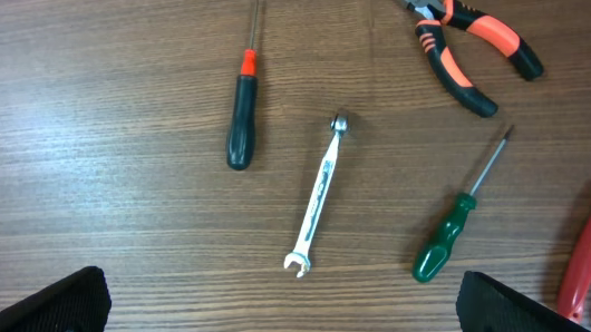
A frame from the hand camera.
<question>Q: distance between pixel (429, 237) and pixel (556, 70) (cm)? Round it.</question>
<answer>around 17 cm</answer>
<question>Along the viewing direction, how far away is pixel (85, 255) (cm)? Round it.</question>
<answer>around 30 cm</answer>
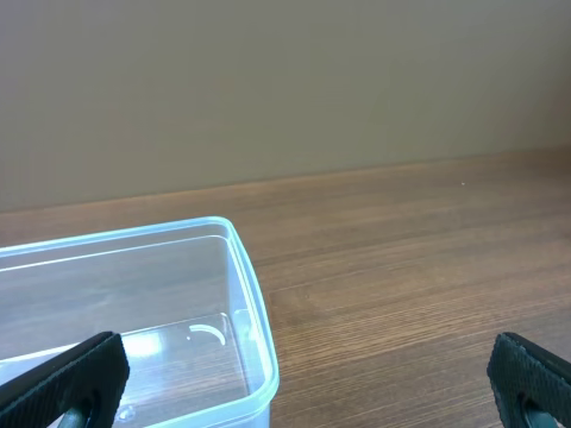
<question>Q: distance between pixel (327, 232) and pixel (218, 331) (cm)? Round it.</question>
<answer>around 20 cm</answer>
<question>Along the viewing direction, how far away is pixel (35, 118) (cm)? Round it.</question>
<answer>around 52 cm</answer>
